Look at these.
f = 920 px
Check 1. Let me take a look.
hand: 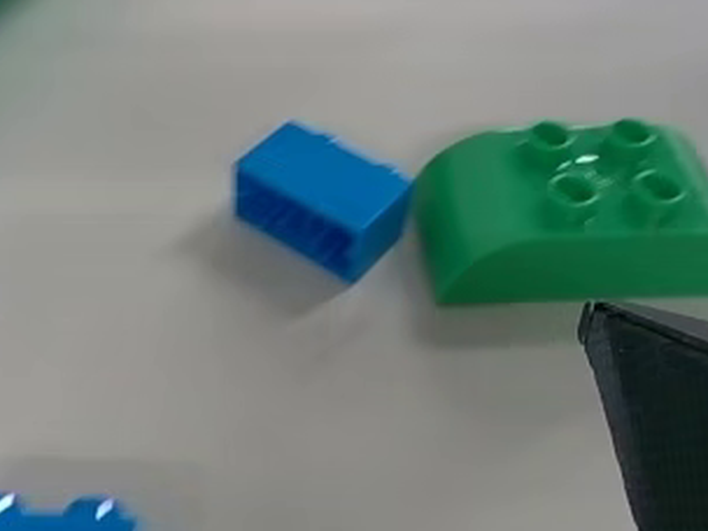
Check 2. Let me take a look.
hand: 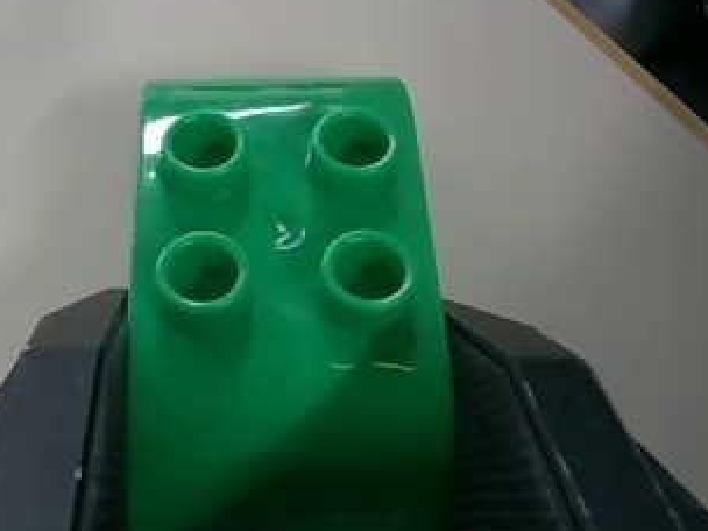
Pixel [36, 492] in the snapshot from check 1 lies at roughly 14.5 cm from the camera.
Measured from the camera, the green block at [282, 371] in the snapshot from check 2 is 8.4 cm away.
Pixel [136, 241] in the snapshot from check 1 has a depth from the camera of 18.9 cm.
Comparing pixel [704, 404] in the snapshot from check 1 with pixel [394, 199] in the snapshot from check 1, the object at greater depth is pixel [394, 199] in the snapshot from check 1.
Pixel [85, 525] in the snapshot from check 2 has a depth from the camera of 6.2 cm.
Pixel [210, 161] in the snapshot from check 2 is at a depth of 10.2 cm.
